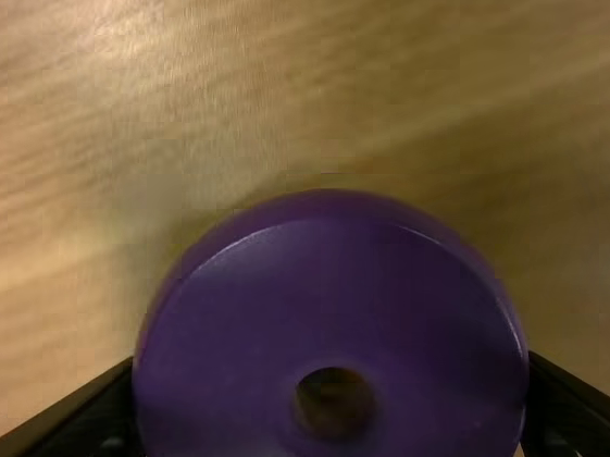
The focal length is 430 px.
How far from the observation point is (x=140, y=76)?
3.66 inches

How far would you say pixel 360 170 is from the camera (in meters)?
0.098

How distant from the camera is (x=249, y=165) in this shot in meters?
0.098

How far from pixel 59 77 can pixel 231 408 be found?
7.8cm

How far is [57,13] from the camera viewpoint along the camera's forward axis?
9.0 centimetres

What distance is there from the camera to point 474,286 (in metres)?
0.073

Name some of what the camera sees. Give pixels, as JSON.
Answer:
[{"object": "purple ring", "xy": [332, 291]}]

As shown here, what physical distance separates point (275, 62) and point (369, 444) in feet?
0.261

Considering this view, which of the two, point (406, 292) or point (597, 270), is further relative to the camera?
point (597, 270)

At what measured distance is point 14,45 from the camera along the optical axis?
0.300 ft

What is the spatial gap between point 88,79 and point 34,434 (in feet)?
0.228

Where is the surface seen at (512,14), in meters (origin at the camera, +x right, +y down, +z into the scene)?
(0.045, -0.047, 0.089)

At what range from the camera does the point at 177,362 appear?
76 millimetres

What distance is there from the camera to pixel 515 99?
0.094 meters

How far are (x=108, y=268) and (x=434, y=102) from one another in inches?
3.39

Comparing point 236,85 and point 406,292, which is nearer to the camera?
point 406,292

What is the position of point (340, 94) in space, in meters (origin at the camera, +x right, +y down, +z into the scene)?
(0.008, -0.030, 0.094)
